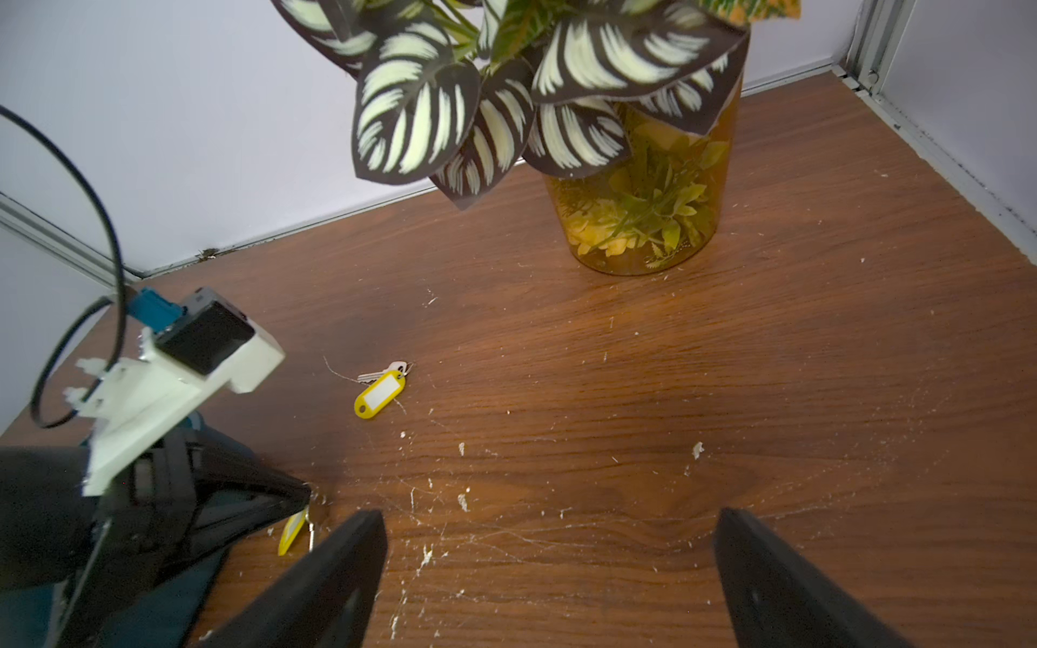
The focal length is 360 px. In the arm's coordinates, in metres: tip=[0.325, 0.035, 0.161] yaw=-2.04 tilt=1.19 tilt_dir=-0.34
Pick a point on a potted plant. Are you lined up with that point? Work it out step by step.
Potted plant: at (640, 214)
Going straight down, the gripper lands at: (627, 600)
Offset right in the picture ≈ 0.051 m
Offset up in the picture ≈ 0.214 m
Picture right, in the arm's axes = (cos(yaw), sin(yaw)) = (cos(-2.04), sin(-2.04)) = (-0.452, -0.892)
Picture up, in the arm's axes = (-sin(yaw), cos(yaw)) = (0.892, -0.452)
Move = offset right * picture right + offset up * picture up = 0.051 * (-0.452, -0.892) + 0.214 * (0.892, -0.452) = (0.168, -0.142) m
Target = tip + move = (0.325, 0.035) + (0.168, -0.142) = (0.493, -0.107) m
Distance to move = sqrt(0.168^2 + (-0.142)^2) = 0.220 m
Lined up (within 0.02 m)? 0.220 >= 0.02, so no
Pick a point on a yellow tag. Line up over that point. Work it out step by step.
Yellow tag: at (290, 533)
Going straight down, the gripper lands at: (627, 600)
Offset right in the picture ≈ -0.242 m
Offset up in the picture ≈ 0.041 m
Picture right, in the arm's axes = (cos(yaw), sin(yaw)) = (cos(-2.04), sin(-2.04)) = (-0.452, -0.892)
Picture up, in the arm's axes = (-sin(yaw), cos(yaw)) = (0.892, -0.452)
Move = offset right * picture right + offset up * picture up = -0.242 * (-0.452, -0.892) + 0.041 * (0.892, -0.452) = (0.146, 0.197) m
Target = tip + move = (0.325, 0.035) + (0.146, 0.197) = (0.471, 0.232) m
Distance to move = sqrt(0.146^2 + 0.197^2) = 0.245 m
Lined up already (within 0.02 m)? 0.245 >= 0.02, so no
